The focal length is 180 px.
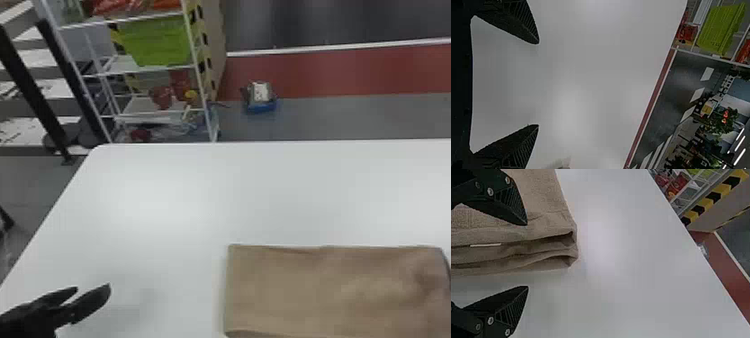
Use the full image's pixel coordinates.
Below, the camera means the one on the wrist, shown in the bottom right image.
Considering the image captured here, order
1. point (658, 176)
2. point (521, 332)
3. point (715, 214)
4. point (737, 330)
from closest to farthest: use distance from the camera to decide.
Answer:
point (521, 332) < point (737, 330) < point (658, 176) < point (715, 214)

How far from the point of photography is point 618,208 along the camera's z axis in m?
0.394

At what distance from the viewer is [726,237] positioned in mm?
2900

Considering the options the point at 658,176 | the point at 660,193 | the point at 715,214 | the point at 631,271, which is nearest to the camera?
the point at 631,271

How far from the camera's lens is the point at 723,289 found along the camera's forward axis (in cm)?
40.9

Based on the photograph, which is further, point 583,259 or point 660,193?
point 660,193

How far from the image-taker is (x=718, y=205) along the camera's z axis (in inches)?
82.69

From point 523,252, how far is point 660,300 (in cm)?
22.3

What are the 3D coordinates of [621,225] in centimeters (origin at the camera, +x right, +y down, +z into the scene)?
(4.0, -5.5, 36.4)

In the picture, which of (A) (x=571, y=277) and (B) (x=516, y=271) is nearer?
(B) (x=516, y=271)

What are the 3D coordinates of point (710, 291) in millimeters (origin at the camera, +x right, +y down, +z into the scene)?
(226, 78, 382)

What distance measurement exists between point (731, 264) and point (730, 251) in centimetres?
25.7

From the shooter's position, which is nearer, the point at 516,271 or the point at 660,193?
the point at 516,271

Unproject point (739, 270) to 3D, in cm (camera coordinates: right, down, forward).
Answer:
(184.9, 22.5, 247.4)

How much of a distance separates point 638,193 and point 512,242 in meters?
0.369

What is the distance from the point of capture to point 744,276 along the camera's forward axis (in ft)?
8.002

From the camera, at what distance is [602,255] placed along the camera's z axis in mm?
298

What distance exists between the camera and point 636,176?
53.2 centimetres

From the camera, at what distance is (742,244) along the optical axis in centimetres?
303.4

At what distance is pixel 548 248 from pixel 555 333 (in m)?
0.097

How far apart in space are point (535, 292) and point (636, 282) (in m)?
0.160

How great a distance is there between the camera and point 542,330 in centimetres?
19.4

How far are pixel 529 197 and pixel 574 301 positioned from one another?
162 mm
